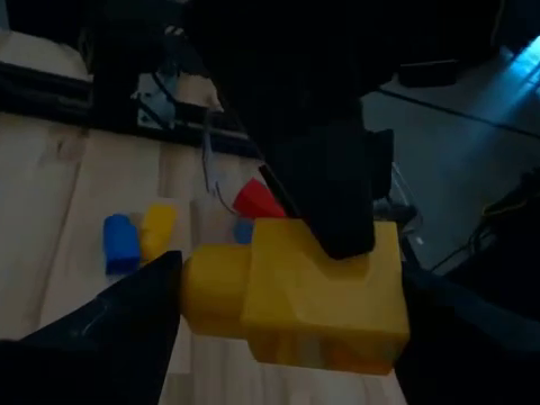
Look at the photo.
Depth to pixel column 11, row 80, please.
approx. 44.5 centimetres

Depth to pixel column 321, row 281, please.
approx. 8.6 centimetres

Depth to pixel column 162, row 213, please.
approx. 39.1 centimetres

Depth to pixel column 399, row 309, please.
approx. 8.5 centimetres

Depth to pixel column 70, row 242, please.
approx. 36.1 centimetres

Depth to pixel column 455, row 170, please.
approx. 277.8 centimetres

